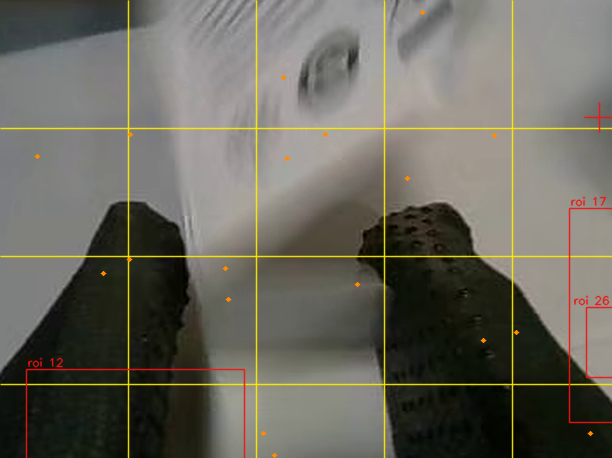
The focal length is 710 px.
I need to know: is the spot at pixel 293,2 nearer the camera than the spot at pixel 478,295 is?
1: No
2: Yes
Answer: 1
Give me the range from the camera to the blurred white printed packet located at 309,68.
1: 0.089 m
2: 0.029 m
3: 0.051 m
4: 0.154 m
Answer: 1
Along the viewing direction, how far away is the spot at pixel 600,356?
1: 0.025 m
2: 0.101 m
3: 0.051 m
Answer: 2
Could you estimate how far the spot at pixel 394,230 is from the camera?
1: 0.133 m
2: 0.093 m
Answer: 2
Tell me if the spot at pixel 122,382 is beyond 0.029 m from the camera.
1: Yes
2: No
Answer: 1
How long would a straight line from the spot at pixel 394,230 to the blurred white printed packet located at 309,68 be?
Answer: 0.023 m
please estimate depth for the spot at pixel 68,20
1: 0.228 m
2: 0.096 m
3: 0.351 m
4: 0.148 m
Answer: 4
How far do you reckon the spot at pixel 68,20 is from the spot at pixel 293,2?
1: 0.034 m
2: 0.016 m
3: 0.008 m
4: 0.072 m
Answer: 4
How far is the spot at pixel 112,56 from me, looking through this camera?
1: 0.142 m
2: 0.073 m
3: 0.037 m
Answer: 1
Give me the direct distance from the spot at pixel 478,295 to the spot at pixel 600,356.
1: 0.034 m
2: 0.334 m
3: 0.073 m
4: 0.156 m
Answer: 1
